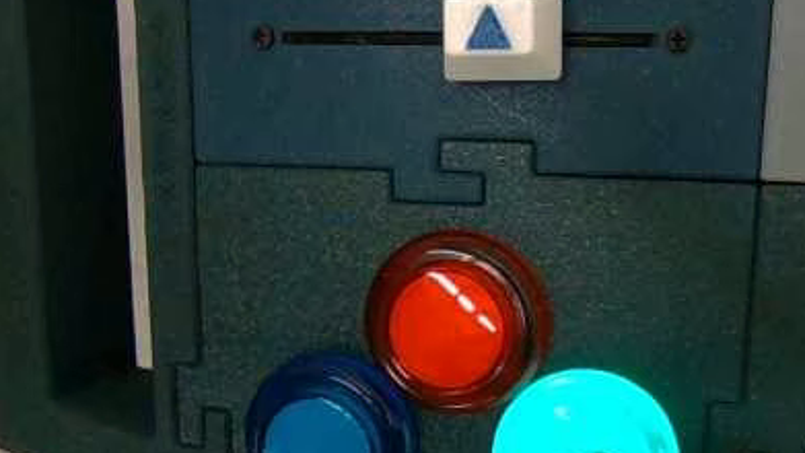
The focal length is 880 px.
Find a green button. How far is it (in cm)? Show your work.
Pixel: (583, 423)
Edge pixels: (494, 439), (670, 423)
Apparent span = √((670 - 494)² + (439 - 423)²) = 177 px
Actual span ≈ 3.1 cm
Depth = focal length · actual span / apparent span = 880 · 3.1 / 177 = 15.4 cm
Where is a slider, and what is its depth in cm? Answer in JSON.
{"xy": [503, 36], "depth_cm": 13.5}
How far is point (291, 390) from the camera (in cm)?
15.9
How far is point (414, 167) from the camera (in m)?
0.154
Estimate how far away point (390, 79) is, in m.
0.152
